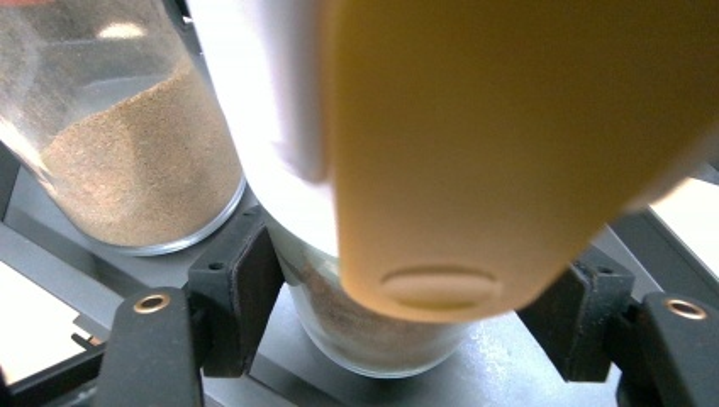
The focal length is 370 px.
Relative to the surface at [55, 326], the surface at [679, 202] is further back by 6 cm.
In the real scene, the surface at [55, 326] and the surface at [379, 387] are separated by 22 cm, point to point.
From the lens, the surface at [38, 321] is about 24 cm away.
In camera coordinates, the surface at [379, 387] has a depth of 16 cm.
